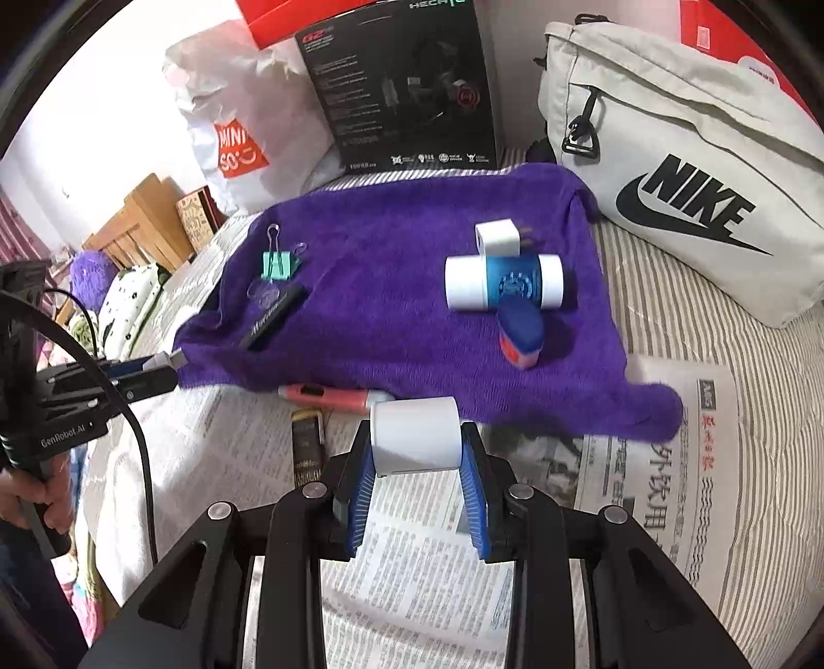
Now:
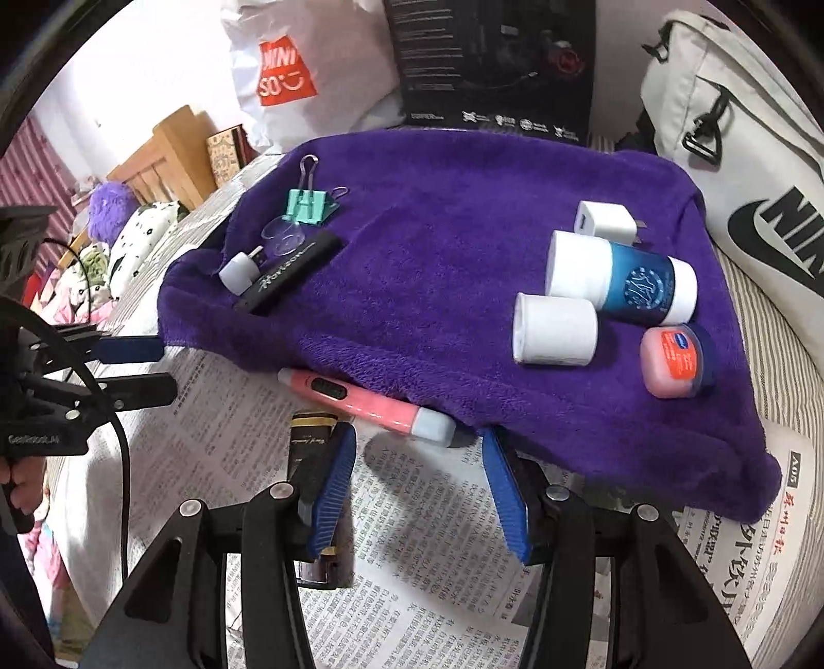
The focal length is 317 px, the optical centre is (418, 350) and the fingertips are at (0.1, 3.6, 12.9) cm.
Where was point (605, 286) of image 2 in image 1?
[484, 294]
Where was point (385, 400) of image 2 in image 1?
[349, 391]
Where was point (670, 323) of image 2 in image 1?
[547, 306]
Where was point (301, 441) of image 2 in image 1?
[298, 430]
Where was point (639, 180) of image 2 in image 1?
[534, 189]
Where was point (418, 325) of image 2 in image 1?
[367, 339]
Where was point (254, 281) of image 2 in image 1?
[247, 329]
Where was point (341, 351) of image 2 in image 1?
[318, 365]
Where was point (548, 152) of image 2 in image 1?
[455, 185]
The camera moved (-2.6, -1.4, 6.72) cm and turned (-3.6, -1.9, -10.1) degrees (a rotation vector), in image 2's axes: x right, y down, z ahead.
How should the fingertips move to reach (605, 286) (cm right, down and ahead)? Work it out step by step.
Match in image 1: (484, 294)
Lens distortion: too large to triangulate
Depth: about 11.8 cm
Right of the camera: about 8.1 cm
Down from the camera: about -2.8 cm
From the fingertips = (right, down, depth) - fingertips = (8.1, -2.8, 11.8) - (0.1, 3.6, 12.9) = (8.0, -6.4, -1.1) cm
If I closed now, would that point be between the fingertips? no
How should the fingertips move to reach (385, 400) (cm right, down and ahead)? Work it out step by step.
Match in image 1: (349, 391)
Lens distortion: small
Corrected for the turn = (349, 391) rotated by (3.6, 1.9, 10.1) degrees = (356, 359)
Parallax in y = 359 - 400 = -41 px
Pixels from centre = 359 - 350 = 9 px
Depth = (focal length * move down - pixels from centre * move ahead) / parallax = (317 * (-1.4) - 9 * 6.72) / (-41) = (-443.8 - 60.48) / (-41) = -504.28 / (-41) = 12.3 cm
Right of the camera = (x - centre x) * depth / focal length = (385 - 418) * 12.3 / 317 = -1.3 cm
Down from the camera = (y - centre y) * depth / focal length = (400 - 350) * 12.3 / 317 = 1.9 cm
From the fingertips = (right, down, depth) - fingertips = (-1.3, 1.9, 12.3) - (0.1, 3.6, 12.9) = (-1.4, -1.7, -0.6) cm
If I closed now, would that point be between the fingertips? maybe
